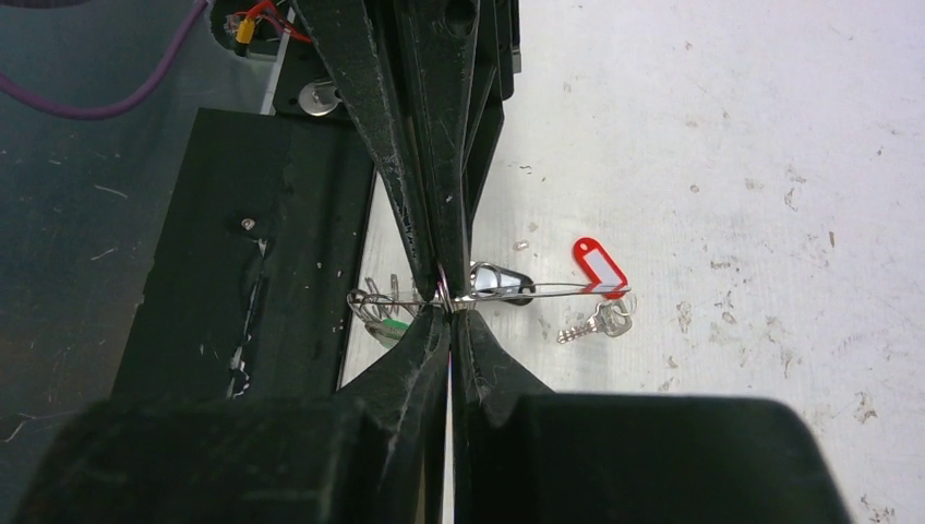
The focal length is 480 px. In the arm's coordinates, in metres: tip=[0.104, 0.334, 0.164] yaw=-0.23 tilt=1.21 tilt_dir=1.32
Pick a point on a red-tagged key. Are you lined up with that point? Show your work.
Red-tagged key: pixel (602, 270)
Going straight down, the gripper lands at: (437, 373)
Gap right in the picture ≈ 0.115 m
Gap up in the picture ≈ 0.072 m
Picture right, in the arm's axes = (cos(yaw), sin(yaw)) = (cos(-0.23), sin(-0.23)) = (0.974, -0.228)
Picture up, in the arm's axes = (-sin(yaw), cos(yaw)) = (0.228, 0.974)
Move = gap right · picture right + gap up · picture up = 0.115 · (0.974, -0.228) + 0.072 · (0.228, 0.974) = (0.128, 0.044) m
New position = tip + move = (0.104, 0.334) + (0.128, 0.044) = (0.232, 0.378) m
Length of the move = √(0.128² + 0.044²) = 0.135 m
Lined up (within 0.02 m)? 0.135 ≥ 0.02, so no
